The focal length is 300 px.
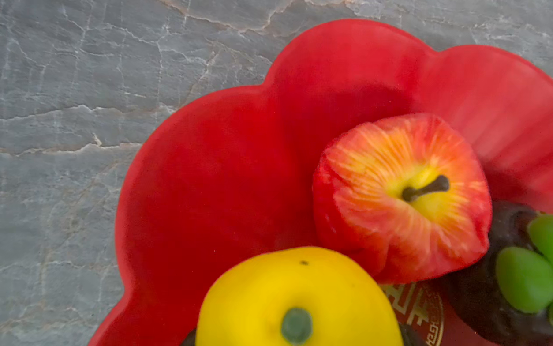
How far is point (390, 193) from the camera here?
3.95 inches

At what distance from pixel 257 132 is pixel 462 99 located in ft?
0.353

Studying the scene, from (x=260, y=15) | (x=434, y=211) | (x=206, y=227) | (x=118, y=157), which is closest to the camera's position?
(x=434, y=211)

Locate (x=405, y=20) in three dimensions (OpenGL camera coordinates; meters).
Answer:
(0.093, 0.103, -0.206)

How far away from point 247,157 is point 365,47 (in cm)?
7.4

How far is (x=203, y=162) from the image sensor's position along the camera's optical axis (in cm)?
12.6

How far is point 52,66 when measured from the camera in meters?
0.176

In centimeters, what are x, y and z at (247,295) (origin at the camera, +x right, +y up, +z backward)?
(-0.7, -2.7, -7.1)

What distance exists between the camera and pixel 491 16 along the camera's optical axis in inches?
8.43

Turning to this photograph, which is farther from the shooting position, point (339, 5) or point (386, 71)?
point (339, 5)

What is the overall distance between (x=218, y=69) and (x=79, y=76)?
0.076 metres

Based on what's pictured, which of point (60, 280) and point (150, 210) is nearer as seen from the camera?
point (150, 210)

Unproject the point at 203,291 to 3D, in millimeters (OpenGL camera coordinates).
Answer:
(-30, -46, -127)

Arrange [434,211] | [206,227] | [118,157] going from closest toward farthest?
[434,211] → [206,227] → [118,157]

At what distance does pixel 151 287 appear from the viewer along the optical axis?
0.109 metres

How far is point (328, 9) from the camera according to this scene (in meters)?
0.203

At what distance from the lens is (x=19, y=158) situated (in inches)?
6.37

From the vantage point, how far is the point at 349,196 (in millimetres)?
104

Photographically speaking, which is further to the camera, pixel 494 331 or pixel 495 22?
pixel 495 22

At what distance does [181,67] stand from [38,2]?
91mm

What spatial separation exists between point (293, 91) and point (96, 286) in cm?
12.7

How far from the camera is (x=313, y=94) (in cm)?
14.0

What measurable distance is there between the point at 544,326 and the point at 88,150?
221 millimetres
